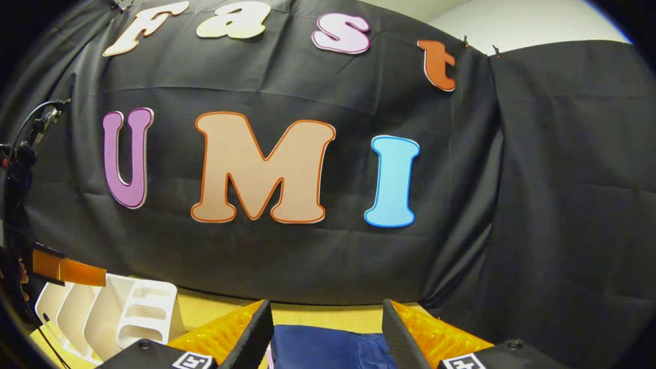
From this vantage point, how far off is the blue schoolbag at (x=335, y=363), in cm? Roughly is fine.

33

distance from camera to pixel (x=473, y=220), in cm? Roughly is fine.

76

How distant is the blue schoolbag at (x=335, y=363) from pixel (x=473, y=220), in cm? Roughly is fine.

73

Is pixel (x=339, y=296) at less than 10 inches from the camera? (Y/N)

N.

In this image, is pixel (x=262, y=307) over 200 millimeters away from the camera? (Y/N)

N.

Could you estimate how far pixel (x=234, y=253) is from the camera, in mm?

572

